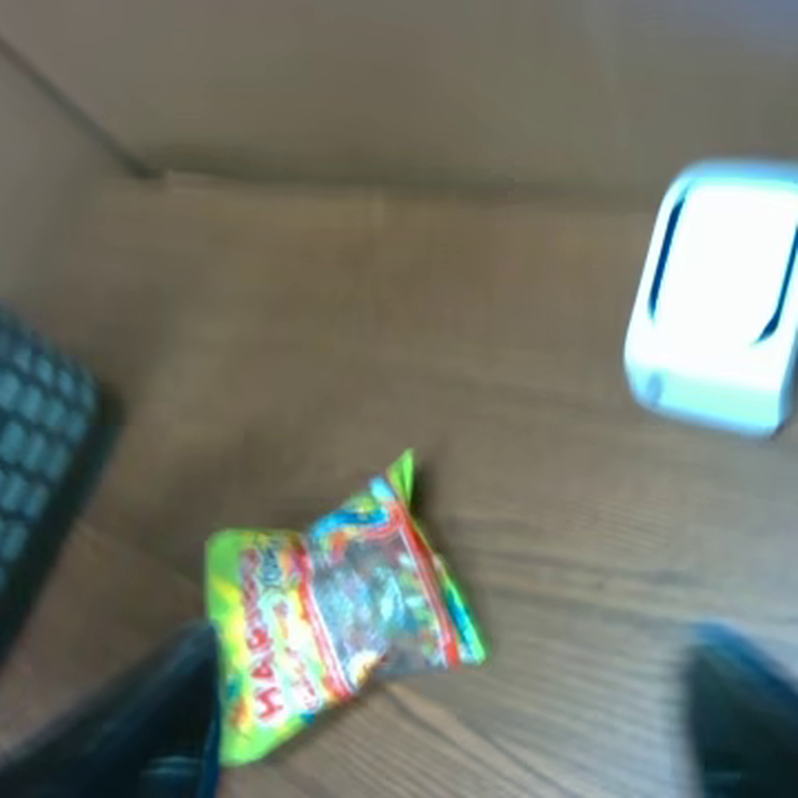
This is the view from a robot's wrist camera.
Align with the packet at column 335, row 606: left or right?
Left
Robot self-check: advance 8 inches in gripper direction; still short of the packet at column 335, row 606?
Yes
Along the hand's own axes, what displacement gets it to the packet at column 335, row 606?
Left by 2.9 inches / down by 9.4 inches / forward by 11.3 inches
